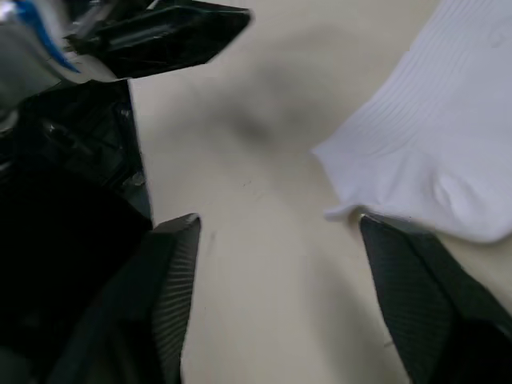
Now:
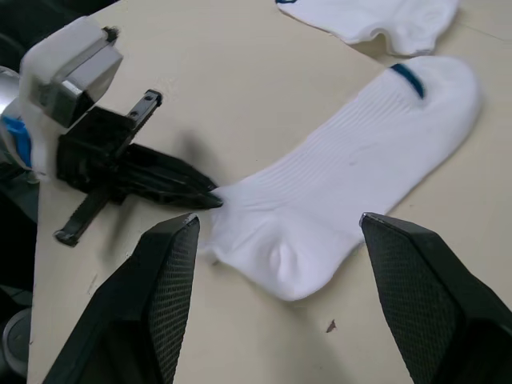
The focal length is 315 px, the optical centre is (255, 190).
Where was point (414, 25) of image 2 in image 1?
out of view
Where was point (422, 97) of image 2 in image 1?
out of view
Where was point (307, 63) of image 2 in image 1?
out of view
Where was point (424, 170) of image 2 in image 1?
out of view
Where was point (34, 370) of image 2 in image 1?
hidden
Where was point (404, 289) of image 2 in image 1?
on the gripper
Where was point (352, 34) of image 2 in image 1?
out of view
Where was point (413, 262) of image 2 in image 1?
on the gripper
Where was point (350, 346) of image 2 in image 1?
out of view
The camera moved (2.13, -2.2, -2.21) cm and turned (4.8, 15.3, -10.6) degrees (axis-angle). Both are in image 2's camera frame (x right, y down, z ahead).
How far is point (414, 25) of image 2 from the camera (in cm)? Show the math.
In image 1: out of view, so can't triangulate
Depth ≈ 26.6 cm
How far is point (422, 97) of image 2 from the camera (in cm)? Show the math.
In image 1: out of view, so can't triangulate
Depth ≈ 21.9 cm
